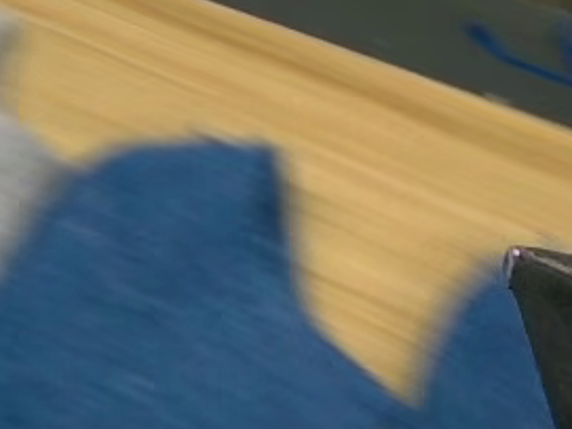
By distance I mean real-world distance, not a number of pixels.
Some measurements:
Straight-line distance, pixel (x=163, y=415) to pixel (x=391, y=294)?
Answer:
About 0.06 metres
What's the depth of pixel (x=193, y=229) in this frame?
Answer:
About 0.20 metres
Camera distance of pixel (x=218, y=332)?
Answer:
About 0.19 metres
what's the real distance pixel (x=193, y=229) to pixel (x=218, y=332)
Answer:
About 0.03 metres
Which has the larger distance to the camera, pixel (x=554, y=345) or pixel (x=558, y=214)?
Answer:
Pixel (x=558, y=214)
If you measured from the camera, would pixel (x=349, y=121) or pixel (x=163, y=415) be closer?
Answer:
Pixel (x=163, y=415)
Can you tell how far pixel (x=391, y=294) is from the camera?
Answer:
About 0.20 metres
